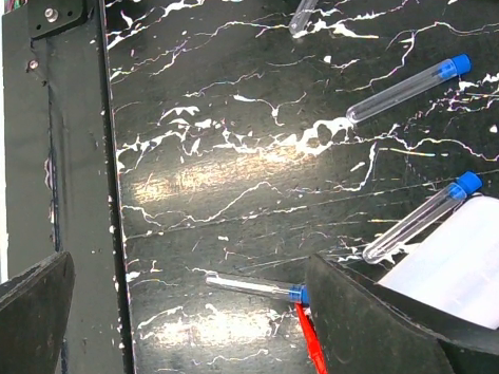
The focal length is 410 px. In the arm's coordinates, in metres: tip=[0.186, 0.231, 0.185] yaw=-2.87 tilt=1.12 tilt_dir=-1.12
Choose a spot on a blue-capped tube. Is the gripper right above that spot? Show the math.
Blue-capped tube: at (455, 67)
Spot straight below the gripper: (270, 281)
Gap right in the image ≈ 0.136 m
Gap up in the image ≈ 0.142 m
Image right, in the arm's axes = (cos(yaw), sin(yaw)) = (cos(-2.87), sin(-2.87)) = (-0.963, -0.268)
Image up, in the arm's axes = (-sin(yaw), cos(yaw)) = (0.268, -0.963)
Move = gap right * image right + gap up * image up = 0.136 * (-0.963, -0.268) + 0.142 * (0.268, -0.963) = (-0.093, -0.173) m
Goal = tip + move = (0.186, 0.231) + (-0.093, -0.173) = (0.093, 0.058) m
Length of the move = sqrt((-0.093)^2 + (-0.173)^2) = 0.196 m
Lined up (within 0.02 m)? 0.196 >= 0.02, so no
